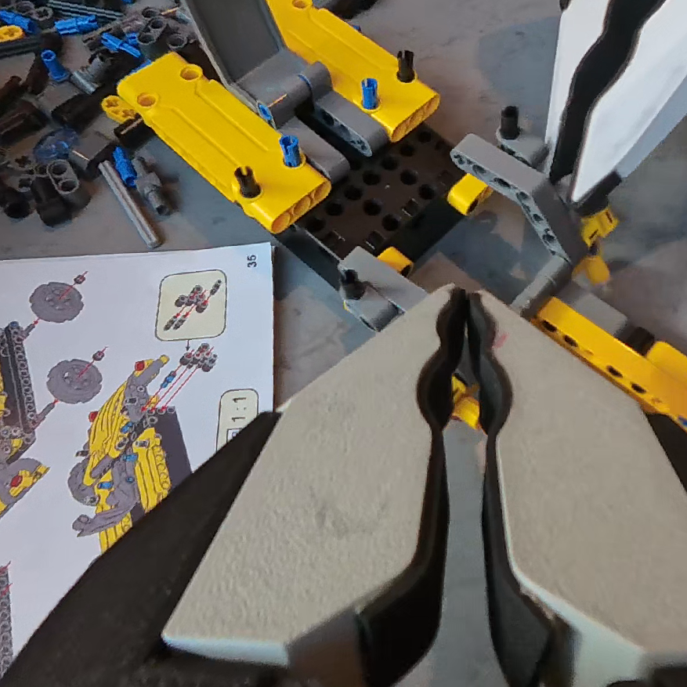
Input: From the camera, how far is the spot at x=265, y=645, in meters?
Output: Along the camera's viewing axis, the spot at x=265, y=645 is 0.067m out.
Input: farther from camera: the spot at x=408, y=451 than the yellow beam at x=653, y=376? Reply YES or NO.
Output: NO
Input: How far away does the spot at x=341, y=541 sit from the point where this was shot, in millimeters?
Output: The spot at x=341, y=541 has a depth from the camera of 76mm.
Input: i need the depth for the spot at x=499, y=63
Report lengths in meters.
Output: Seen from the camera, the spot at x=499, y=63 lies at a depth of 0.248m.
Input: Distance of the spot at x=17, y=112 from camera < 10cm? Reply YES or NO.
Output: NO
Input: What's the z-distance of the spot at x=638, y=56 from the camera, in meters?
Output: Seen from the camera, the spot at x=638, y=56 lies at a depth of 0.159m.
